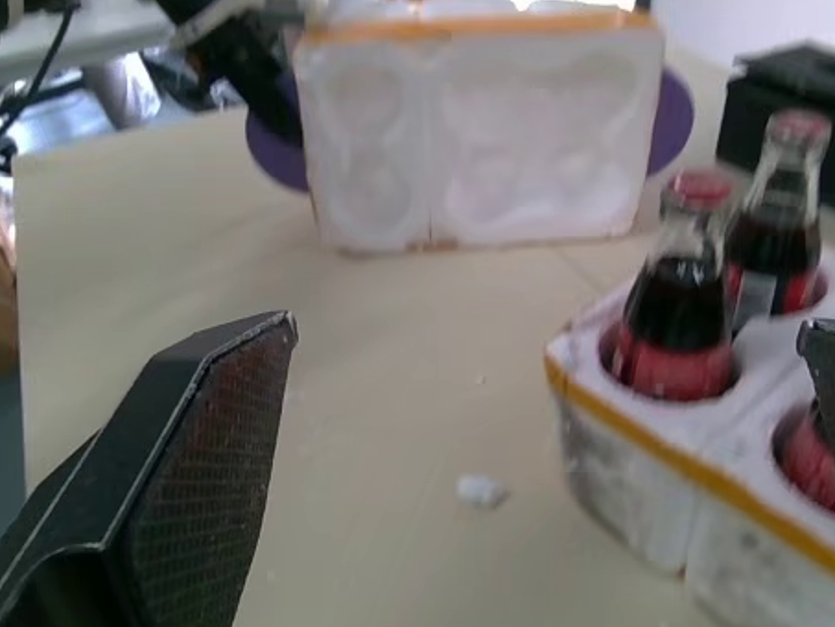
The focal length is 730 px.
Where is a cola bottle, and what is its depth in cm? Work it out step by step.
Pixel: (670, 354)
Edge pixels: (671, 179), (671, 399)
Span in pixels = 399 - 179 = 220 px
True span ≈ 9.5 cm
Depth = focal length * true span / span in pixels = 730 * 9.5 / 220 = 31.5 cm
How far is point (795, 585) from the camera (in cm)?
27.1
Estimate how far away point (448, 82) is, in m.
0.508
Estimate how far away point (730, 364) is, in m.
0.327
